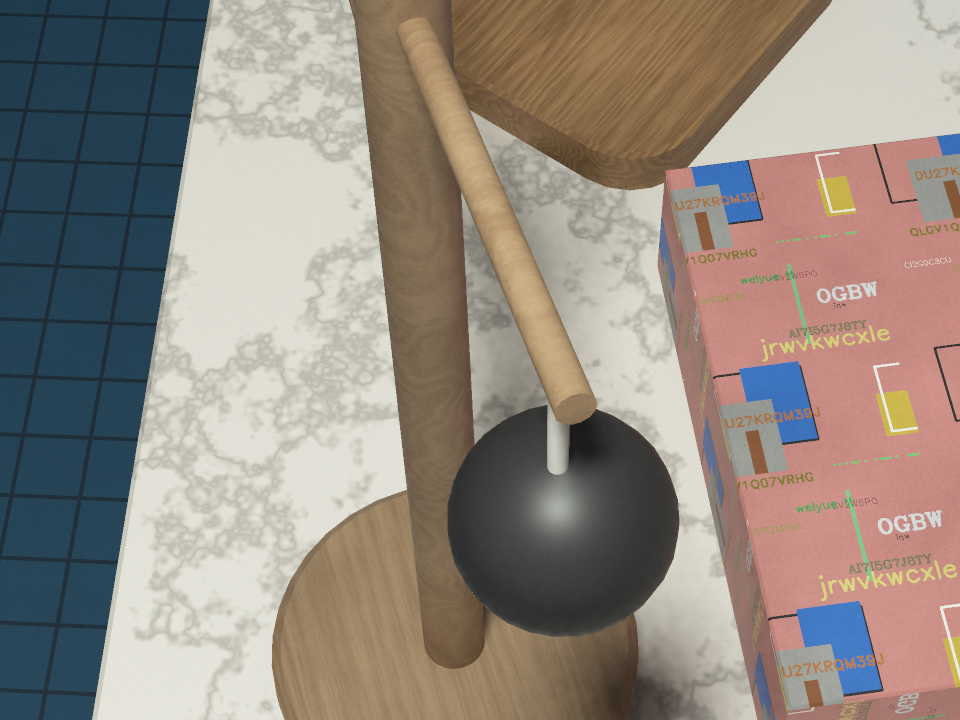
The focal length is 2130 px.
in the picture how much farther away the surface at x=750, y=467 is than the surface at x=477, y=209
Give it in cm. Approximately 26.1 centimetres
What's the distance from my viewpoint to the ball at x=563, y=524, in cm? Approximately 34.6 centimetres
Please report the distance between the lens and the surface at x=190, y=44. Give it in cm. Approximately 158.8 centimetres
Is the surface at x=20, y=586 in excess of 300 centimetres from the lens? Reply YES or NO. NO
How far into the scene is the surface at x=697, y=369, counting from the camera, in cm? Approximately 64.9 centimetres
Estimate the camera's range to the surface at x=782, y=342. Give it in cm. Approximately 62.7 centimetres
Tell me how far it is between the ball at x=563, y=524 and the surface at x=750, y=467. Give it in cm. Approximately 26.7 centimetres
